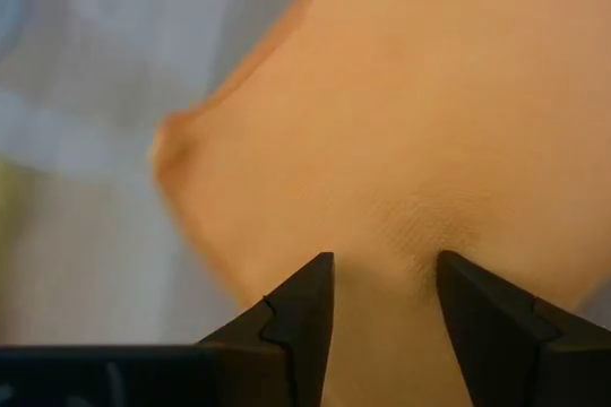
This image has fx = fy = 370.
**In the image from the wrist camera, what shift lines the gripper up on the orange towel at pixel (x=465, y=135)?**
Right by 25 mm, then up by 37 mm

**Ignoring left-right and up-down, how far ahead of the fingers along the gripper's pointing direction is the orange towel?**
Roughly 19 mm

